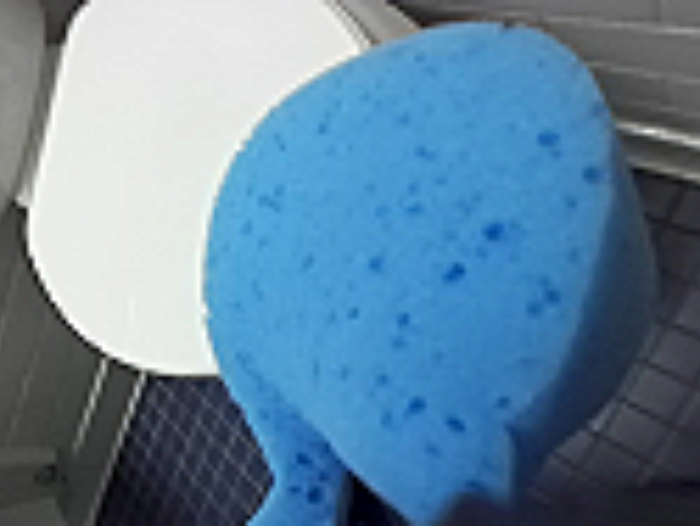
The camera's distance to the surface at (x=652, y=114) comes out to 486 millimetres.
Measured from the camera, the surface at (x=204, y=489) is 997 millimetres away.
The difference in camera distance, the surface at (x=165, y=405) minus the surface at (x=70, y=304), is 623 millimetres.
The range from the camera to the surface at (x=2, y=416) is 928 millimetres.
